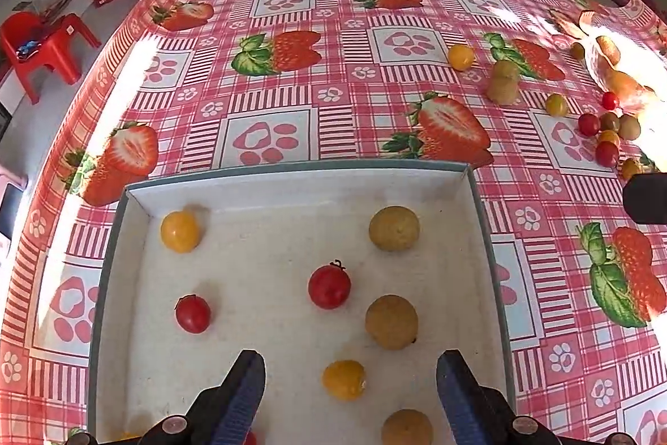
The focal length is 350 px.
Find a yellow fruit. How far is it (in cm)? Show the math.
Position in the image: (345, 376)
Edge pixels: (322, 380), (365, 380)
Apparent size = 365 - 322 = 43 px
Real size ≈ 2.0 cm
Depth = focal length · real size / apparent size = 350 · 2.0 / 43 = 16.3 cm
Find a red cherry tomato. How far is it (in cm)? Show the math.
Position in the image: (329, 284)
Edge pixels: (319, 267), (338, 306)
Apparent size = √((338 - 319)² + (306 - 267)²) = 43 px
Real size ≈ 2.1 cm
Depth = focal length · real size / apparent size = 350 · 2.1 / 43 = 17.1 cm
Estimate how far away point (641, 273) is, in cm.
19.6
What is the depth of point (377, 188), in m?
0.201
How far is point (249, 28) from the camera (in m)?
0.301
